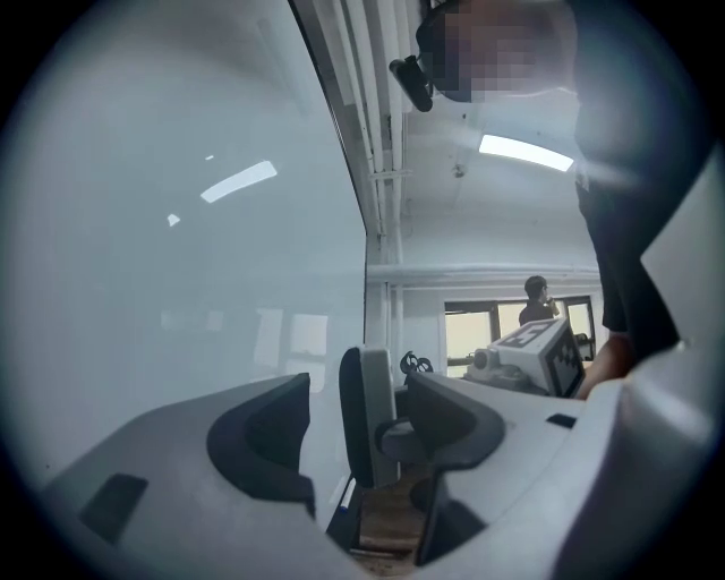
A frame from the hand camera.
(1) depth check: pixel [487, 283] beyond pixel [515, 357]?
Solution: yes
(2) Which of pixel [344, 338] and pixel [520, 276] is the camera farther from?
Solution: pixel [520, 276]
(3) Estimate depth: pixel [415, 213]. (in m)
Solution: 2.59 meters
